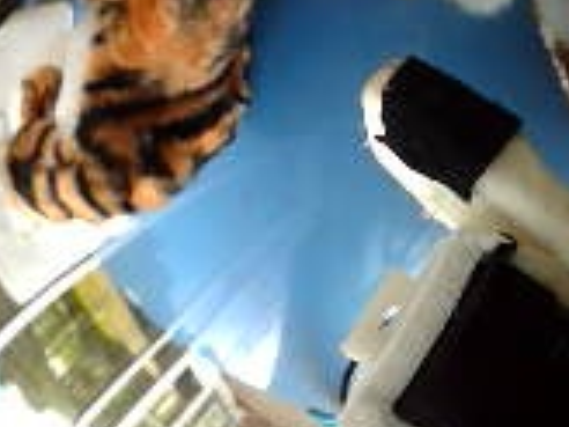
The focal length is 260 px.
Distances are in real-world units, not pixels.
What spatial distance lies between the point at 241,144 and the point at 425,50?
3.52 inches

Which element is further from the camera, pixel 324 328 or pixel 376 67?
pixel 324 328

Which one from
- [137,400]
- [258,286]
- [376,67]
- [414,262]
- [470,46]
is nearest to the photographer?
[470,46]

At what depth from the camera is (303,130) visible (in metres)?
0.11

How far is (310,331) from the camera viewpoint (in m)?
0.17

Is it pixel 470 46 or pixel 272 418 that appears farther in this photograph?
pixel 272 418

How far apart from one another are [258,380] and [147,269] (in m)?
0.19

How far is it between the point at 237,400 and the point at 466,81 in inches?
185.67

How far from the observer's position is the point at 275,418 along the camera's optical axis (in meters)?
3.04

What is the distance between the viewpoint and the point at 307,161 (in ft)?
0.37

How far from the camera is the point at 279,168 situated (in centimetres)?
12.2

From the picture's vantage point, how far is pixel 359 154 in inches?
3.80

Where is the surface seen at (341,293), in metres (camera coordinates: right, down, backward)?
(0.030, 0.043, -0.136)

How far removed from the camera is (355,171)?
10.1 centimetres

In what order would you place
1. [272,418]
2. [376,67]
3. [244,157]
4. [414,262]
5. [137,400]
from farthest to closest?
[272,418], [137,400], [244,157], [414,262], [376,67]

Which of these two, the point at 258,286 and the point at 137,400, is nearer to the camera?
the point at 258,286

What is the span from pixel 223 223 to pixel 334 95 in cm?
10.6

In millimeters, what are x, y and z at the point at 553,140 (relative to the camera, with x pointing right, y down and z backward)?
(80, -26, -53)

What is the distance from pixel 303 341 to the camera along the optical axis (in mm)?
185

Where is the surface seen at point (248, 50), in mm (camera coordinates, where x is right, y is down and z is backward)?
(-18, -69, -104)

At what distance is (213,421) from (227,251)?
4334 mm

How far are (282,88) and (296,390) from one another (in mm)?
281

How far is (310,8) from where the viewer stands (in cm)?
8.3
